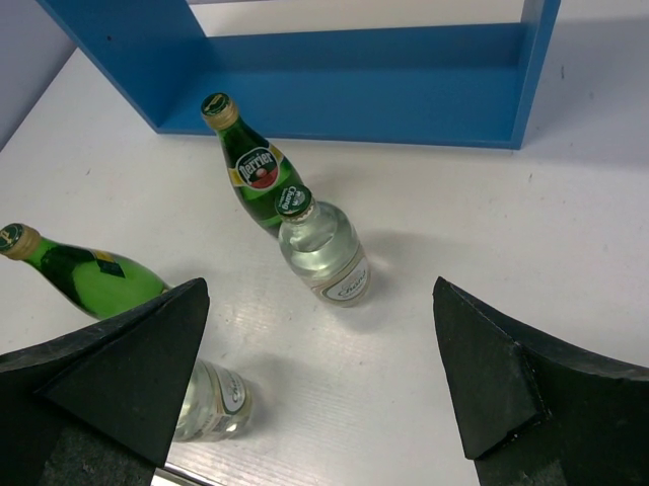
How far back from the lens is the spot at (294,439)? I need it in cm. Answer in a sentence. From where the picture was taken, the spot at (294,439) is about 36.6 cm away.
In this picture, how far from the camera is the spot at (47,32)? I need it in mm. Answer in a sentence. Measured from the camera, the spot at (47,32) is 736 mm away.
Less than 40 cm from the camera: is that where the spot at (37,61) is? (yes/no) no
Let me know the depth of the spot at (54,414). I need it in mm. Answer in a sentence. The spot at (54,414) sits 71 mm from the camera.
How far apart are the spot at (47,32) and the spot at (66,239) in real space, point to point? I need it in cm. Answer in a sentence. The distance of the spot at (47,32) from the spot at (66,239) is about 45.9 cm.
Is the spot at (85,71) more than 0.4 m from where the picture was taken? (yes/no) yes
